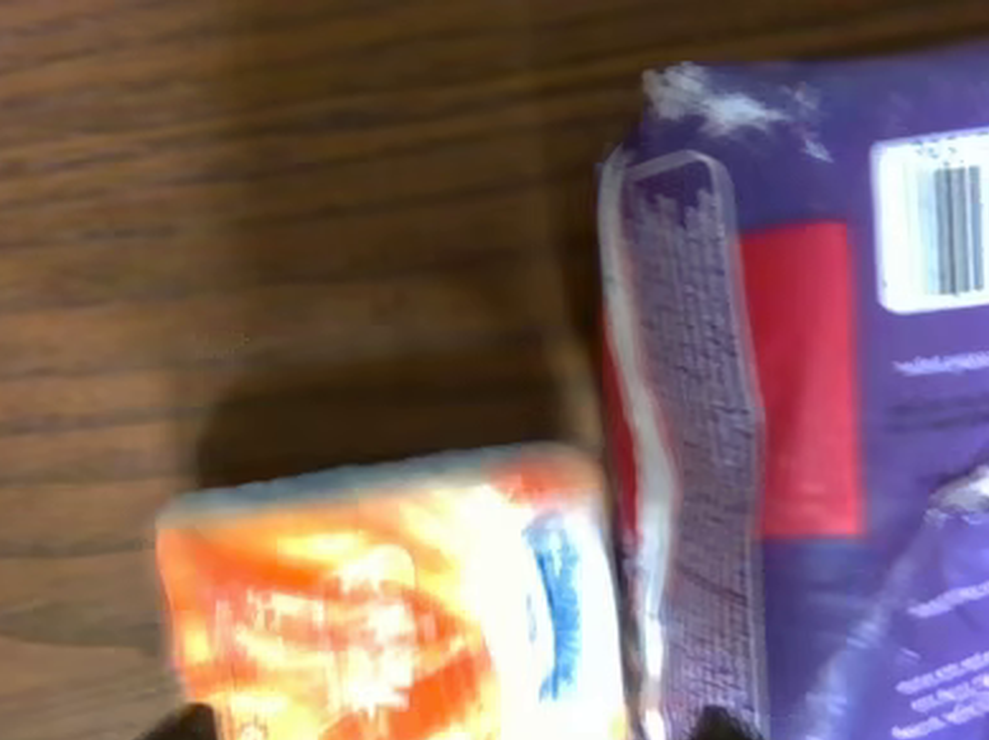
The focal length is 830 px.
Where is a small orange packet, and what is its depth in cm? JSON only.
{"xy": [392, 626], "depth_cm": 12.9}
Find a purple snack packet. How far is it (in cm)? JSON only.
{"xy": [929, 237], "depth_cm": 9.1}
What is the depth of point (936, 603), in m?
0.099
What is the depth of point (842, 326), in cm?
9.3
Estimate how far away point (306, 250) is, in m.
0.149
